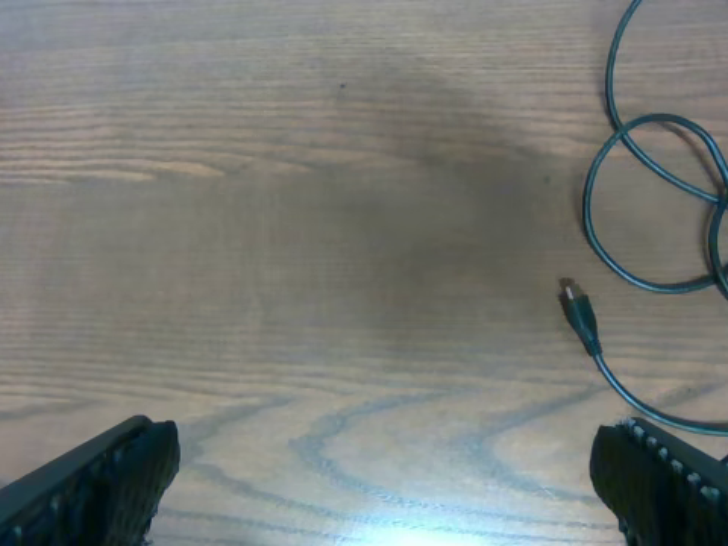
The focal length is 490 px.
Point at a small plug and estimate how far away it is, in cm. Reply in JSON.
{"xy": [578, 311], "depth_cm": 35.0}
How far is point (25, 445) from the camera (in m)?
0.354
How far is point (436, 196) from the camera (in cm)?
39.1
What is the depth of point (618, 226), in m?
0.374
